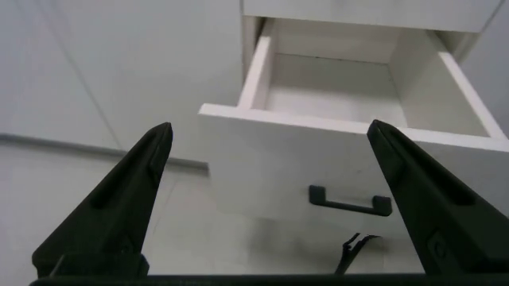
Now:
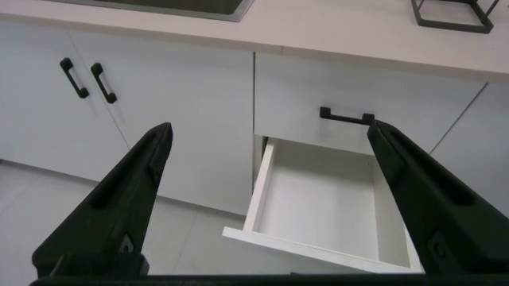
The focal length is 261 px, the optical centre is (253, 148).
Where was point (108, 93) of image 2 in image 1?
out of view
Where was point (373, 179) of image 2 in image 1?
[398, 95]
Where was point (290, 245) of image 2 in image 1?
[309, 121]
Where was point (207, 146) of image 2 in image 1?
[180, 50]
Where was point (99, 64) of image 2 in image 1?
out of view
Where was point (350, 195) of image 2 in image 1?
[372, 112]
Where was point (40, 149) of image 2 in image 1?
out of view
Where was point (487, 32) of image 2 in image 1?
out of view
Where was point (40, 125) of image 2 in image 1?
out of view
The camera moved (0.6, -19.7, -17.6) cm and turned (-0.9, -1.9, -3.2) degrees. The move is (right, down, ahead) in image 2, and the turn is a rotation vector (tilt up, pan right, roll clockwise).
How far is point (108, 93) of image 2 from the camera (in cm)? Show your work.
Match in image 1: out of view, so can't triangulate
Depth ≈ 60.8 cm
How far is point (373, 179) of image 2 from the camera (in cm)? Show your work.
Match in image 1: (398, 95)
Lens distortion: small
Without the rotation = (398, 95) rotated by (0.9, 1.9, 3.2) degrees = (413, 98)
Parallax in y = 98 - 179 = -81 px
Pixels from centre = 98 - 148 = -50 px
Depth = (focal length × move down - pixels from centre × move ahead) / parallax = (261 × (-19.7) - (-50) × (-17.6)) / (-81) = (-5141.7 - 880) / (-81) = -6021.7 / (-81) = 74.3 cm
